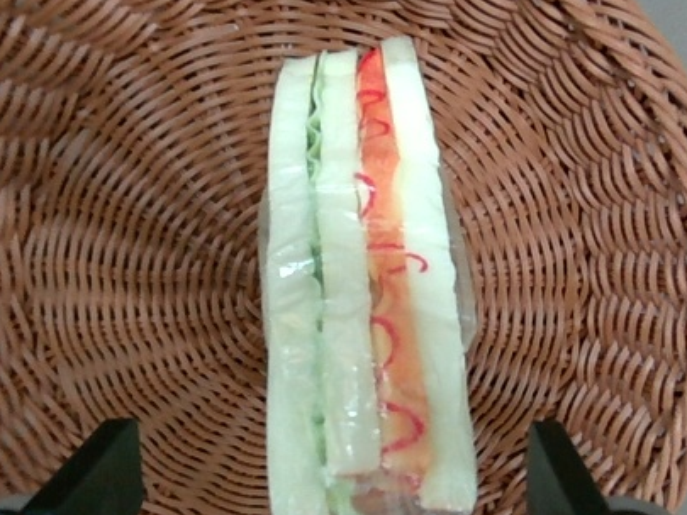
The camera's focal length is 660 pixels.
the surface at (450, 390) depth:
155 millimetres
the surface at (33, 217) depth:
258 millimetres
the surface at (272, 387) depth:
159 millimetres
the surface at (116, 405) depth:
271 millimetres
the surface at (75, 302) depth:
264 millimetres
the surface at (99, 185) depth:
254 millimetres
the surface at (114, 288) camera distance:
263 millimetres
